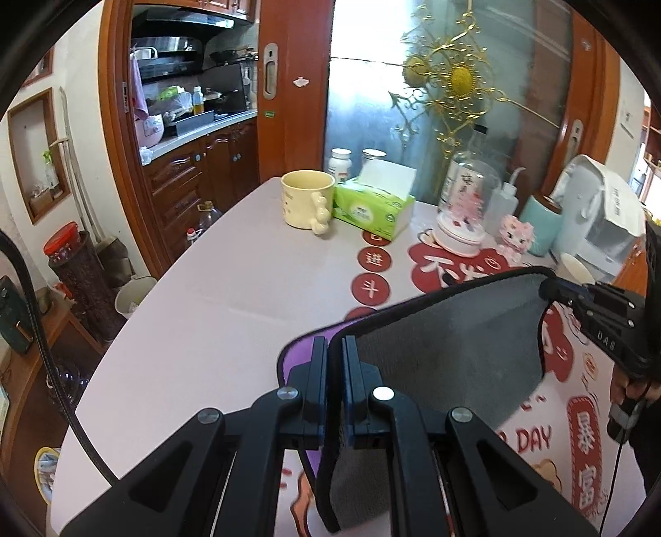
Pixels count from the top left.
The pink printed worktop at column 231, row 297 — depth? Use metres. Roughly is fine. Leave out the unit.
0.32
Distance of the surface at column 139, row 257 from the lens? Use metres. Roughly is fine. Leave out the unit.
1.02
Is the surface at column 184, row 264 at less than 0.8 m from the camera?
yes
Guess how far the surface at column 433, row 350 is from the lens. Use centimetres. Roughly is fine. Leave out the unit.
14
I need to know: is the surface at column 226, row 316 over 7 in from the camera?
yes
